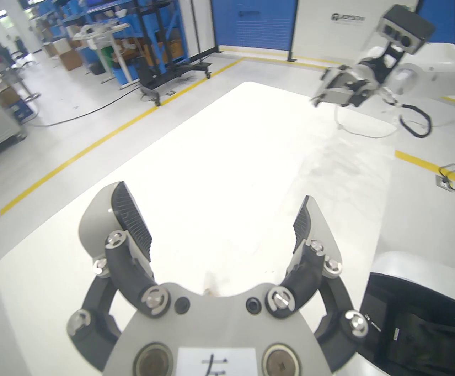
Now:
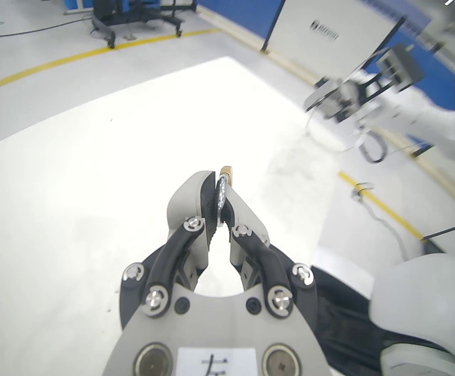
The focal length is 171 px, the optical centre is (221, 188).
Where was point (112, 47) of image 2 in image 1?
[159, 104]
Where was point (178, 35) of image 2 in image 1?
[208, 77]
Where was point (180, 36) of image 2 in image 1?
[210, 77]
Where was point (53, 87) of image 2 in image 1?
[121, 147]
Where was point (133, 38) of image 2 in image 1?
[173, 92]
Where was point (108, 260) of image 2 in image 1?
[157, 274]
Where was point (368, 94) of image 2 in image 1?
[388, 66]
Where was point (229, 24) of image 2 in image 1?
[251, 50]
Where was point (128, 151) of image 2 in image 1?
[168, 183]
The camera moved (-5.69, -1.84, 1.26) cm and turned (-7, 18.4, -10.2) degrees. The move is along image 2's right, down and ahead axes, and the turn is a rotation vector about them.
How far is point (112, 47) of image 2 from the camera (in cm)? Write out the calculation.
Match in image 1: (159, 104)
Lens distortion: too large to triangulate
Estimated depth ≈ 164.2 cm
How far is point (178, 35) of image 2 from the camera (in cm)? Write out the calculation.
Match in image 1: (208, 77)
Lens distortion: too large to triangulate
Estimated depth ≈ 217.9 cm
